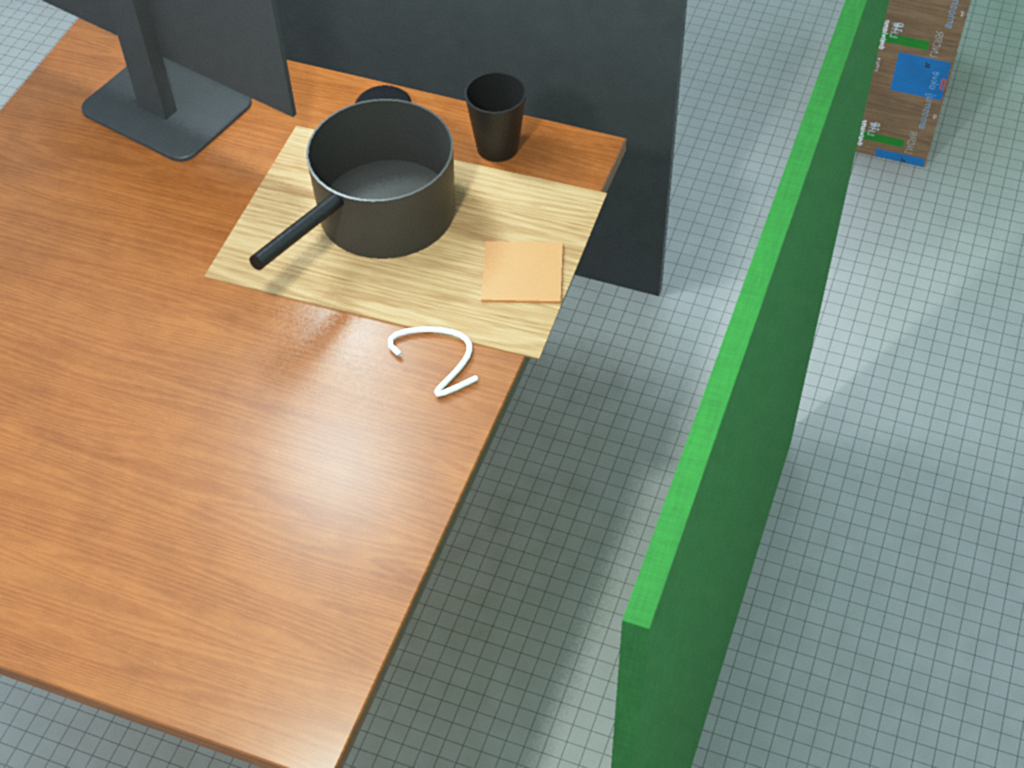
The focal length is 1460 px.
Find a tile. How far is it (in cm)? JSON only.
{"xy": [522, 272], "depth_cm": 197.7}
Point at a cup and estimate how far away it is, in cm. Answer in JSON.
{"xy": [496, 114], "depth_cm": 203.1}
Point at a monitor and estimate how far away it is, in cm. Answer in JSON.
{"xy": [198, 44], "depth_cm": 203.6}
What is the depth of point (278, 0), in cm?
254.6
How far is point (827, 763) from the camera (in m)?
2.211
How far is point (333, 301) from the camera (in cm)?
196.0
